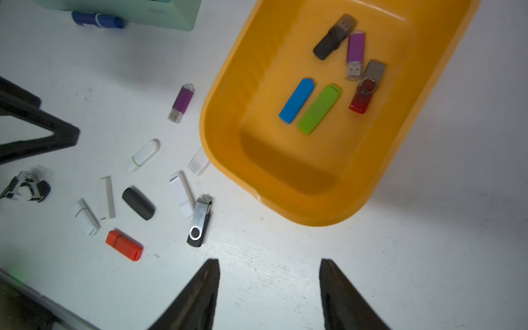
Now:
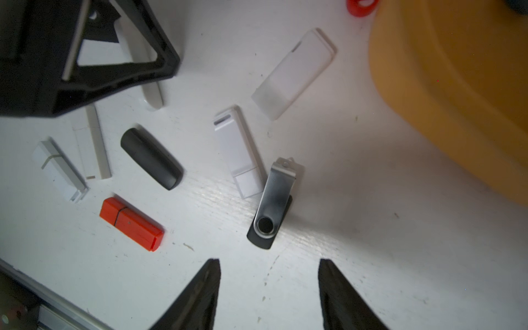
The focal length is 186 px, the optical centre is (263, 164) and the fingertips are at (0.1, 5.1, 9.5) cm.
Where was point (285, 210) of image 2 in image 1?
[205, 222]
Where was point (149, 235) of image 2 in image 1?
[133, 250]
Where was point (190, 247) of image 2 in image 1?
[158, 256]
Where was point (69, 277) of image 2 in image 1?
[78, 293]
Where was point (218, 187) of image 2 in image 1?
[173, 215]
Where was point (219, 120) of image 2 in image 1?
[172, 178]
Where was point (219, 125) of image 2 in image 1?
[172, 181]
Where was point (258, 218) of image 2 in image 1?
[191, 229]
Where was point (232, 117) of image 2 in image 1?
[178, 176]
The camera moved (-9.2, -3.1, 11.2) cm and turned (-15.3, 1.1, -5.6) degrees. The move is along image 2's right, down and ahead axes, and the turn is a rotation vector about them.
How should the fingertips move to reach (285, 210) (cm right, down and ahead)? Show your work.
In image 1: (205, 222)
Lens distortion: small
Corrected for the turn = (205, 222) rotated by (15.3, -1.1, 5.6) degrees = (201, 165)
Disparity in x = 201 - 285 = -84 px
Pixels from centre = 201 - 263 = -62 px
Depth = (focal length * move right - pixels from centre * move ahead) / disparity = (186 * (-9.2) - (-62) * 11.2) / (-84) = (-1711.2 - (-694.4)) / (-84) = -1016.8 / (-84) = 12.1 cm
Right of the camera: about 1.4 cm
Down from the camera: about 2.8 cm
From the fingertips = (right, down, depth) - fingertips = (1.4, 2.8, 12.1) - (0.1, 5.1, 9.5) = (1.3, -2.3, 2.6) cm
Between the fingers? no
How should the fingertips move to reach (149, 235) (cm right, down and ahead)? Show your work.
In image 1: (133, 250)
Lens distortion: small, but non-square pixels can throw off triangulation
Estimated depth: about 14.3 cm
Right of the camera: about -8.8 cm
Down from the camera: about 5.1 cm
From the fingertips = (right, down, depth) - fingertips = (-8.8, 5.1, 14.3) - (0.1, 5.1, 9.5) = (-8.9, 0.0, 4.8) cm
Between the fingers? no
